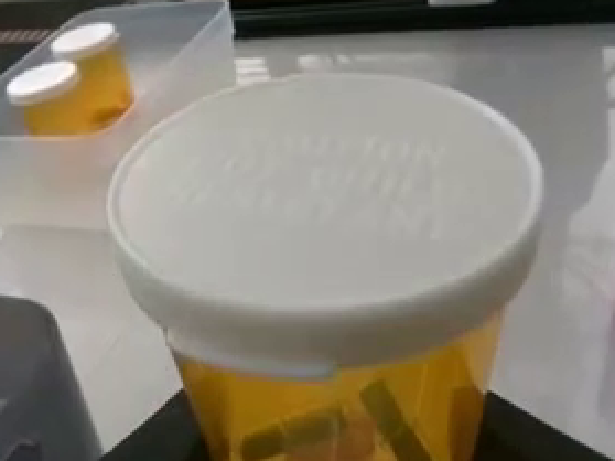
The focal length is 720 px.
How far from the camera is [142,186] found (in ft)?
0.24

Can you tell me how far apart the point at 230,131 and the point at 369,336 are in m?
0.03

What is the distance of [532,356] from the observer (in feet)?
0.94

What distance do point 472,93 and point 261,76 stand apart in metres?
0.16

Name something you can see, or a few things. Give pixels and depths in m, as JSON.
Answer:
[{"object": "orange medicine bottle", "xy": [327, 331], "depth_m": 0.059}]

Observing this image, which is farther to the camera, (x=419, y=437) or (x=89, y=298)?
(x=89, y=298)

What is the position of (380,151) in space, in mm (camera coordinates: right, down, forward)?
(7, -8, 75)

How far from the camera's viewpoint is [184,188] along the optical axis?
2.85 inches

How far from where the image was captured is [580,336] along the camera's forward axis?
0.29 m

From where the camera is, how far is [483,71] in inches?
18.99

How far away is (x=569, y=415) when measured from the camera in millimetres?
261

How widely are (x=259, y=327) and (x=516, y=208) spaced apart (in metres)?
0.03

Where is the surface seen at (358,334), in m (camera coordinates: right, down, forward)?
(0.004, 0.009, 0.060)

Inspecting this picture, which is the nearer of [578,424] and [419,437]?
[419,437]

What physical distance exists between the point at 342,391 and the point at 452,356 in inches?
0.42

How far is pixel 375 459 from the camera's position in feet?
0.24

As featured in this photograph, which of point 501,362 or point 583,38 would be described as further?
point 583,38

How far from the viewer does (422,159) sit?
74mm
